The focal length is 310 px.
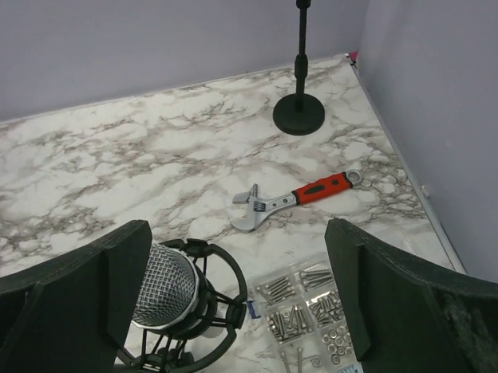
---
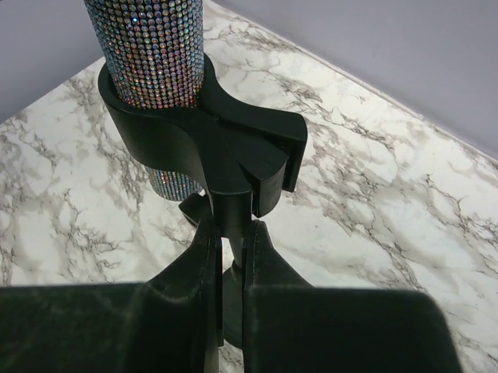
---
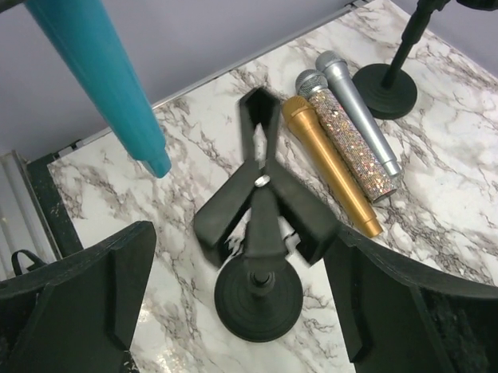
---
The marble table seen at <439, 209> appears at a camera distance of 43.6 cm.
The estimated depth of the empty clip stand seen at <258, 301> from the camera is 37.5 cm.
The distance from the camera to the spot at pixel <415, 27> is 40.0 cm.
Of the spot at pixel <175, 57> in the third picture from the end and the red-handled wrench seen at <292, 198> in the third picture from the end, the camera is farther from the spot at pixel <175, 57> in the third picture from the end.
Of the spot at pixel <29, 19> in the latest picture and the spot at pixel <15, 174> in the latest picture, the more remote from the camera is the spot at pixel <15, 174> in the latest picture.
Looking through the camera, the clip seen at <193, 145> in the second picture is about 12.1 cm away.
